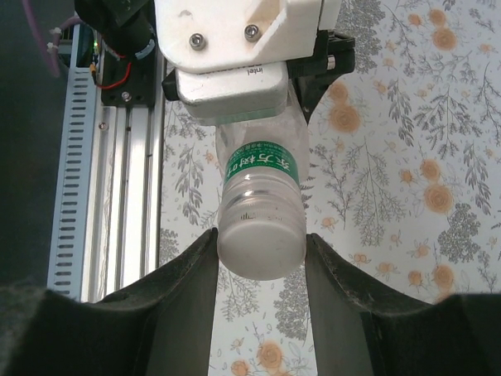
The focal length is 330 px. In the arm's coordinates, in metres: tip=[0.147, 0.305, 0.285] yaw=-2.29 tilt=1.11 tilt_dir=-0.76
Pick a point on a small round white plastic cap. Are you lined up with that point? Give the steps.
Small round white plastic cap: pixel (258, 248)
Where the gripper would land if lowered straight down: (262, 239)
Gap right in the image ≈ -0.002 m
Gap up in the image ≈ -0.005 m
Image right, in the arm's axes = (cos(yaw), sin(yaw)) = (cos(-2.29), sin(-2.29)) = (-0.659, -0.752)
Image up, in the arm's axes = (-sin(yaw), cos(yaw)) = (0.752, -0.659)
Move = gap right × image right + gap up × image up = -0.002 × (-0.659, -0.752) + (-0.005) × (0.752, -0.659) = (-0.002, 0.005) m
Goal = tip + move = (0.147, 0.305) + (-0.002, 0.005) = (0.145, 0.310) m
Distance to move = √((-0.002)² + 0.005²) = 0.005 m
Lined up (within 0.02 m)? 0.005 < 0.02, so yes
